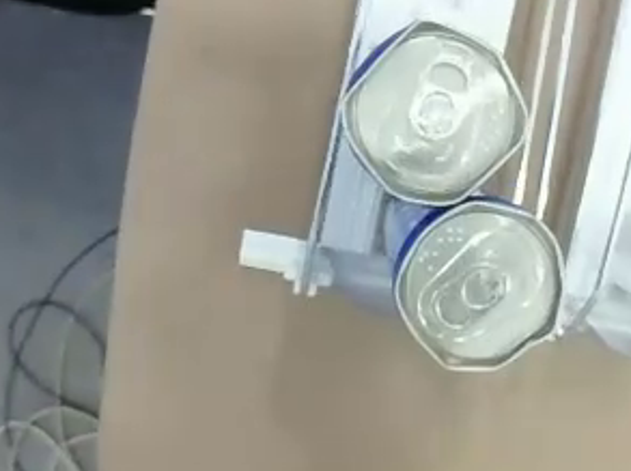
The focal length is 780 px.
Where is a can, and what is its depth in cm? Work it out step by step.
Pixel: (431, 108)
Edges: (374, 171), (494, 51)
Size in pixels = sqrt((494 - 374)**2 + (171 - 51)**2) = 170 px
Physical size ~ 4.9 cm
Distance from the camera = focal length * physical size / size in pixels = 780 * 4.9 / 170 = 22.5 cm
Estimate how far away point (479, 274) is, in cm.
22.7
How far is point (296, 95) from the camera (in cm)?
35.1
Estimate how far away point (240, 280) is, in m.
0.372
